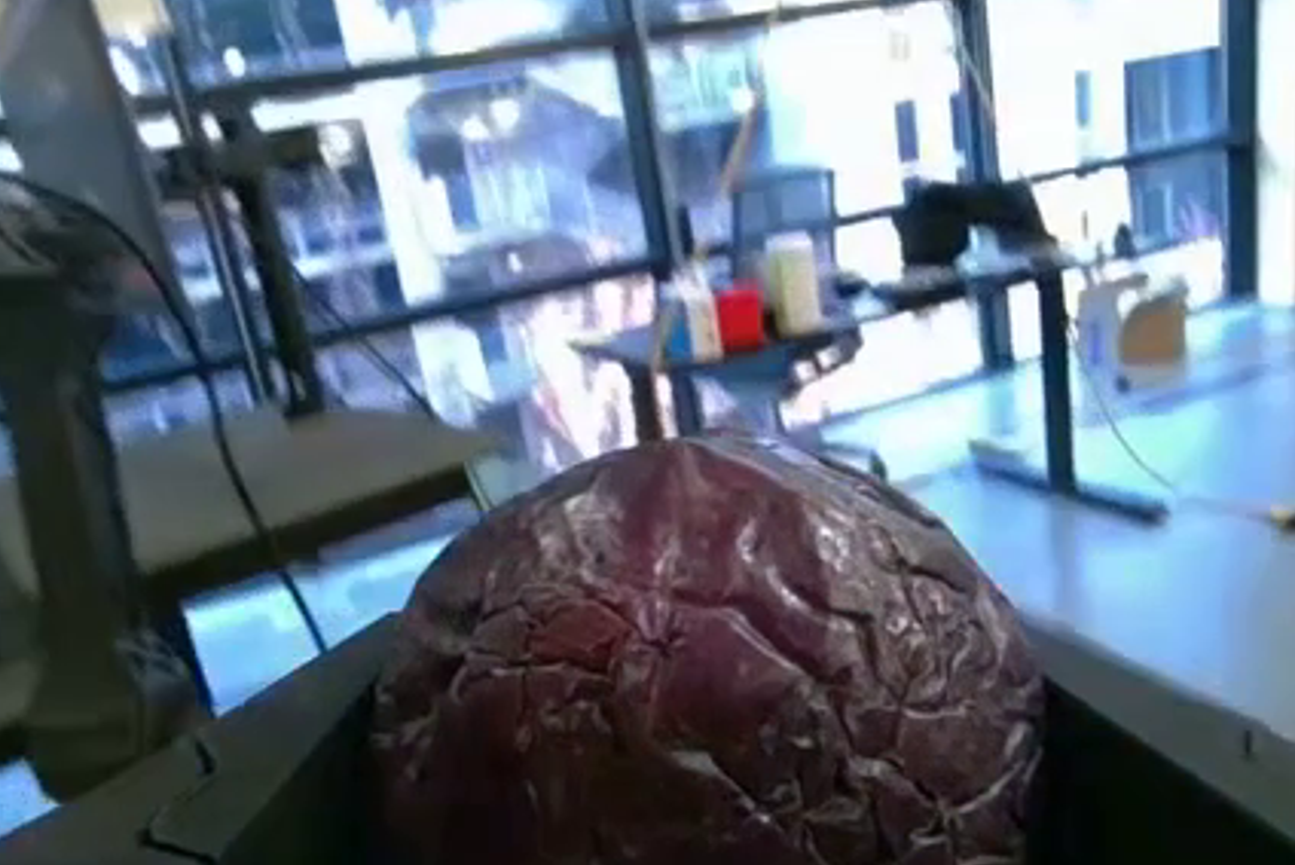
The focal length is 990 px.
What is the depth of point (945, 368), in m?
4.447
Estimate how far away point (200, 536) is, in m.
0.904
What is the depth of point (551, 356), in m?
3.753
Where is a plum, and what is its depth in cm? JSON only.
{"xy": [700, 722], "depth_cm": 7.2}
